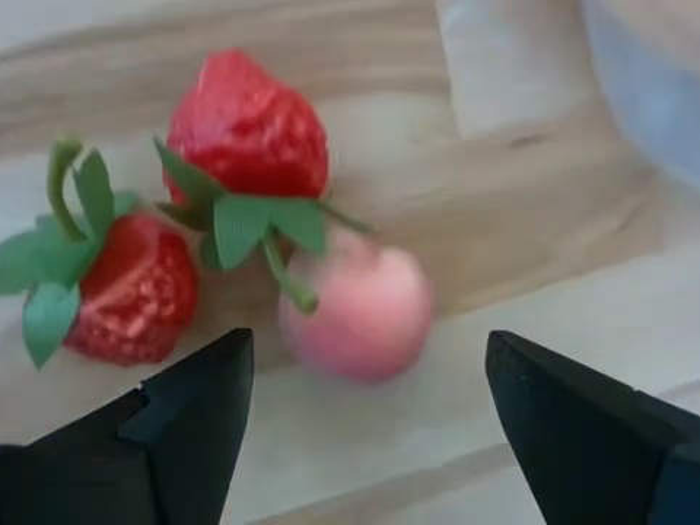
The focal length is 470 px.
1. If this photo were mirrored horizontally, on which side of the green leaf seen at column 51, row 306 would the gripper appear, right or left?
left
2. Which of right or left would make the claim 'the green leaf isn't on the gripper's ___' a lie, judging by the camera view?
left
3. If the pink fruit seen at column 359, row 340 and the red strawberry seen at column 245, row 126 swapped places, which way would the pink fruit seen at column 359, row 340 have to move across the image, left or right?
left
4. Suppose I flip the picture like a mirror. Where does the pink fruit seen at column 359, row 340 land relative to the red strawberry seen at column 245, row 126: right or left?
left
